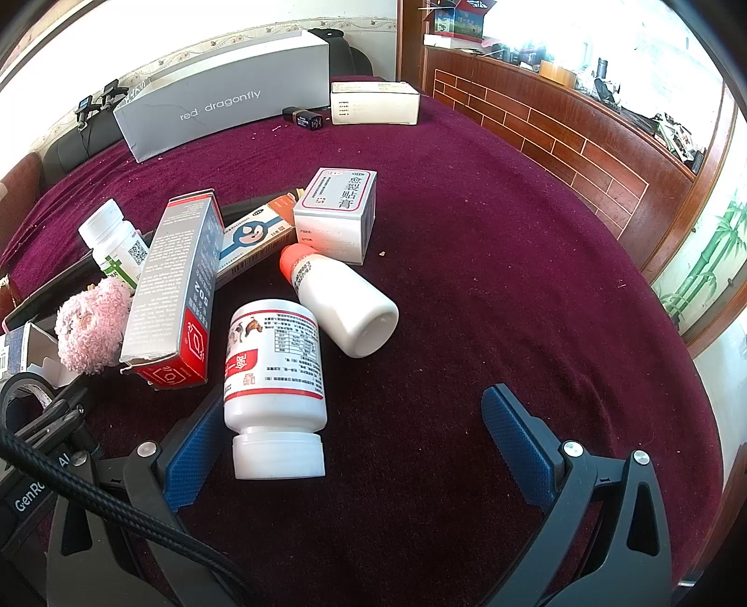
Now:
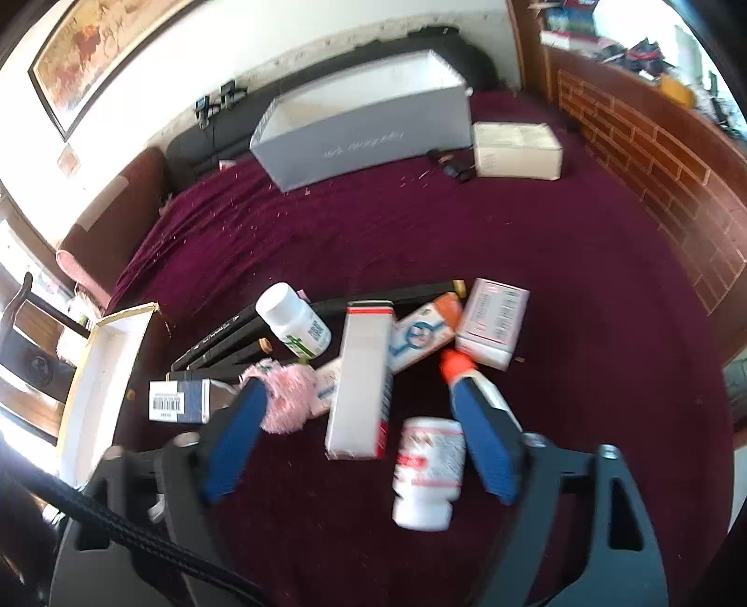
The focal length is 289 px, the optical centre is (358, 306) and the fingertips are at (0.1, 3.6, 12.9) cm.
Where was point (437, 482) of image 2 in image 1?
[276, 385]
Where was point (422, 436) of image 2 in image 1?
[247, 323]
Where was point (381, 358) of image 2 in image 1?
[193, 239]
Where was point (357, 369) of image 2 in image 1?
[163, 254]
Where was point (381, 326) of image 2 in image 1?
[197, 210]
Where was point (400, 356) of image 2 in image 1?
[226, 256]
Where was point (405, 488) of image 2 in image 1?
[234, 408]
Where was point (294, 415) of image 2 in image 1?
[99, 335]
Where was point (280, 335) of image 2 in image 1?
[101, 261]
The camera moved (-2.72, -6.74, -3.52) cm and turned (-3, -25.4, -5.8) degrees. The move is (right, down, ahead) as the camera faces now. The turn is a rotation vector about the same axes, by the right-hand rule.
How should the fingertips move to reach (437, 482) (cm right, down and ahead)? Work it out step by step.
Match in image 1: (276, 385)
Lens distortion: too large to triangulate
Depth by eye ~ 11.9 cm
Right of the camera ~ 3.9 cm
Down from the camera ~ 8.6 cm
Offset = (right, down, depth) - fingertips = (3.9, 8.6, 11.9) - (0.1, 3.6, 12.9) = (3.8, 5.0, -1.0) cm
Would the fingertips close on that exact spot? no
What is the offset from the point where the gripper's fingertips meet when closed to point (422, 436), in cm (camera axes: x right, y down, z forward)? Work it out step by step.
Match in image 1: (247, 323)
Lens distortion: too large to triangulate
Depth by eye ~ 13.4 cm
Right of the camera ~ 3.2 cm
Down from the camera ~ 6.6 cm
Offset = (right, down, depth) - fingertips = (3.2, 6.6, 13.4) - (0.1, 3.6, 12.9) = (3.1, 3.0, 0.5) cm
Would the fingertips close on that exact spot? no
